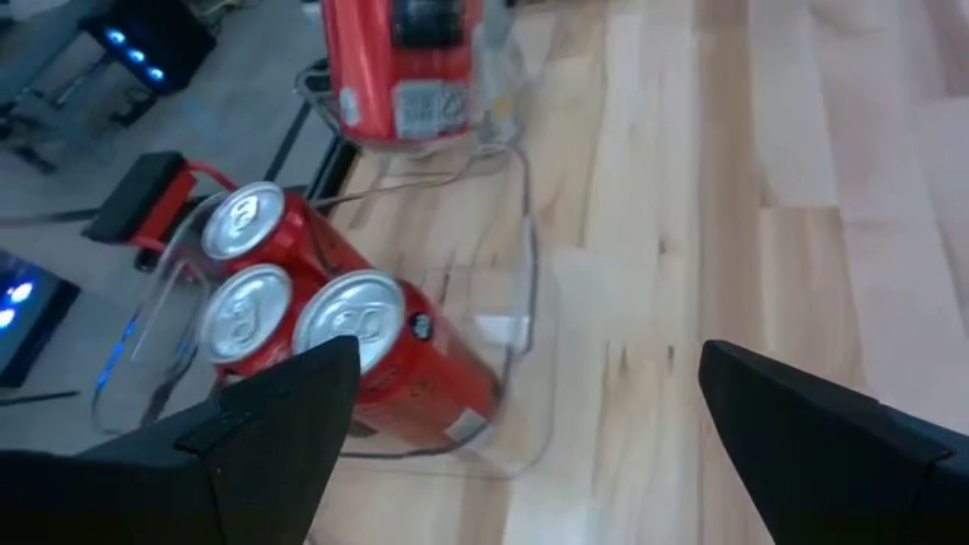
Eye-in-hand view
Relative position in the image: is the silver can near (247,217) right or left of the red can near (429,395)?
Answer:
left
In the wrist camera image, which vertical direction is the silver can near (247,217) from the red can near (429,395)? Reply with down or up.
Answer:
up
